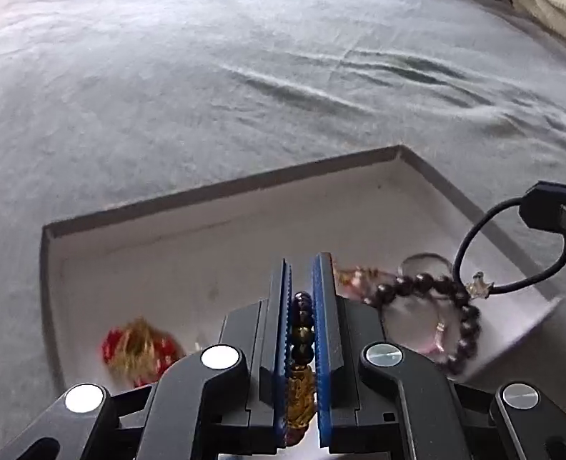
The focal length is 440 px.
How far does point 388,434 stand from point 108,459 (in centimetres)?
5.1

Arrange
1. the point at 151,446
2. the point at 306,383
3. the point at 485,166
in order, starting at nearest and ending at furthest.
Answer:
1. the point at 151,446
2. the point at 306,383
3. the point at 485,166

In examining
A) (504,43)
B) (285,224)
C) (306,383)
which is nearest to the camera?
(306,383)

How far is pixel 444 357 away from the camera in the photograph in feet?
0.845

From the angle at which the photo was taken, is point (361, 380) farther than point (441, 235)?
No

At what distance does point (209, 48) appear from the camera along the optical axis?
1.798 ft

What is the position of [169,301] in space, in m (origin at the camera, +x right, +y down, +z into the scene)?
(-0.072, 0.047, 0.271)

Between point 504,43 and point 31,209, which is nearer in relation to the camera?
point 31,209

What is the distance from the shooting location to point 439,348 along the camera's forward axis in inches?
10.35

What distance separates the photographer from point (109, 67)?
18.86 inches

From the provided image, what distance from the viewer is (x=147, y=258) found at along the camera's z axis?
0.292 metres

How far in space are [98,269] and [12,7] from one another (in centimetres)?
64.2

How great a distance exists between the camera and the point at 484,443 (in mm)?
69

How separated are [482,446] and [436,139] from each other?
0.412 m

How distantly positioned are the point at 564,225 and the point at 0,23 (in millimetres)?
785

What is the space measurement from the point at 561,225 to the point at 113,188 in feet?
1.023

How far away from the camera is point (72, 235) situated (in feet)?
0.878

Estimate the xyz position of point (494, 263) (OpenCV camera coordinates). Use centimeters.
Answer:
(15.8, 2.9, 30.6)

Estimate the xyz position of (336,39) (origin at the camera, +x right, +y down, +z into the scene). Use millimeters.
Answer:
(78, -280, 606)

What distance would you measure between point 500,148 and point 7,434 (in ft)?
1.664

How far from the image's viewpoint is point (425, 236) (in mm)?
338

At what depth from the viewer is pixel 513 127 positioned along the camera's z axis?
1.574 feet

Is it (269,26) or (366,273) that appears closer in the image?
(366,273)
